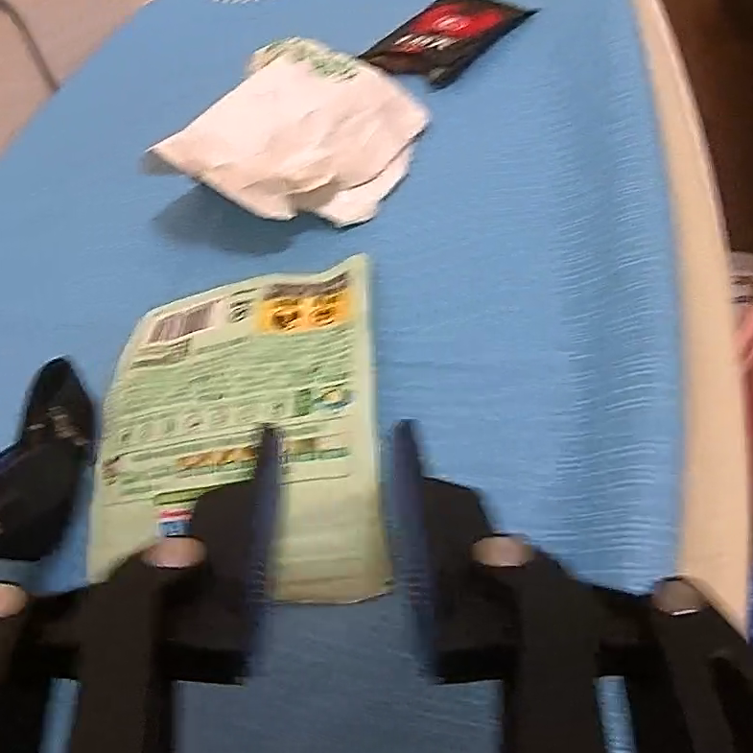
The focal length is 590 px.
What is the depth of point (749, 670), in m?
0.049
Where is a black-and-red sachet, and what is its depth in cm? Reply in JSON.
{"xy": [453, 35], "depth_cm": 27.7}
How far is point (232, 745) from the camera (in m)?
0.123
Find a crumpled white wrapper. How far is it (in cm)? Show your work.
Location: (304, 141)
Edge pixels: (227, 93), (395, 186)
Size in the image = √((395 − 227)² + (186 − 93)²) = 192 px
True size ≈ 7.9 cm
Distance = focal length × true size ÷ size in the image = 590 × 7.9 ÷ 192 = 24.3 cm
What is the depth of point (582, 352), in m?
0.156
